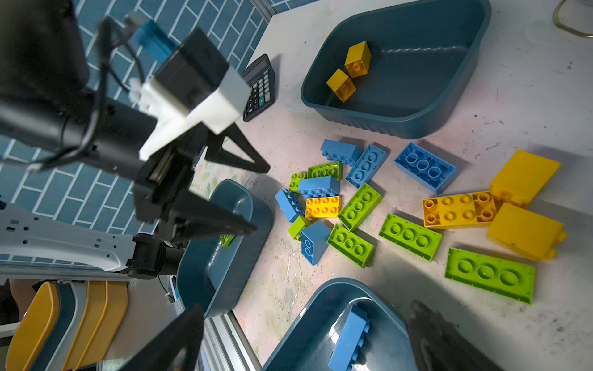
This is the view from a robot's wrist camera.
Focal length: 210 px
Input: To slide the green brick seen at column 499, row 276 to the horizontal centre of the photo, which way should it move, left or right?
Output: left
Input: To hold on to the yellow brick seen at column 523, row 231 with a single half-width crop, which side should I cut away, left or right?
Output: left
